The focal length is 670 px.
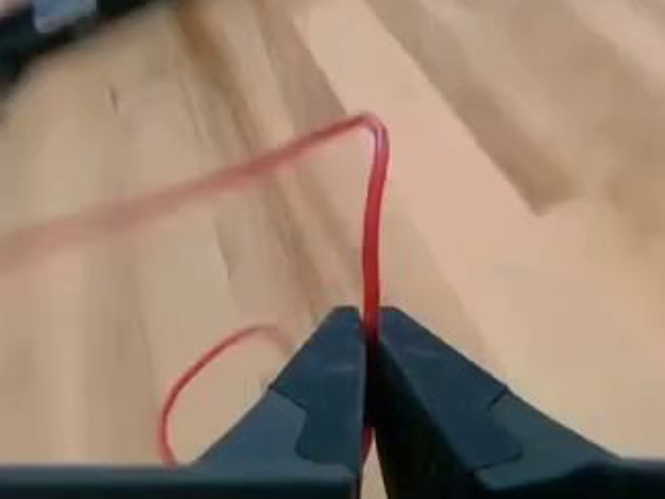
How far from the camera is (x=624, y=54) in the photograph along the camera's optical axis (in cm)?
32.7

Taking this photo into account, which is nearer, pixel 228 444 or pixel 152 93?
pixel 228 444

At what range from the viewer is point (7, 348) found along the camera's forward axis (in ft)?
1.097

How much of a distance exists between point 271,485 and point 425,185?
0.941 ft

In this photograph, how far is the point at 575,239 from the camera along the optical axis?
0.274 m

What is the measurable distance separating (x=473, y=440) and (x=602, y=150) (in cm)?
26.2

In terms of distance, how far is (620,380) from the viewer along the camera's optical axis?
9.24 inches

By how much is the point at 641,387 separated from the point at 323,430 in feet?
0.651

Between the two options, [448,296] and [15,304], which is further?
[15,304]

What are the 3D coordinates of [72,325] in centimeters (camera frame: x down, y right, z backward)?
(3.8, -13.0, -32.9)

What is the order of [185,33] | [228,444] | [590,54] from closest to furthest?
[228,444] < [590,54] < [185,33]

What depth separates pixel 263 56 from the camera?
1.383 ft

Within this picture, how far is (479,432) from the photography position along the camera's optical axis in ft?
0.219

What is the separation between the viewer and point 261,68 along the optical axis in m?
0.414

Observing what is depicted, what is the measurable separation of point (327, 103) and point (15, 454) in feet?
0.773

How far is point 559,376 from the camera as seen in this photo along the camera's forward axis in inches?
9.53

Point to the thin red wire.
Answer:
[372,222]

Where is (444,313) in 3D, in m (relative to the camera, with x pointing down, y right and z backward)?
(0.026, 0.045, -0.272)
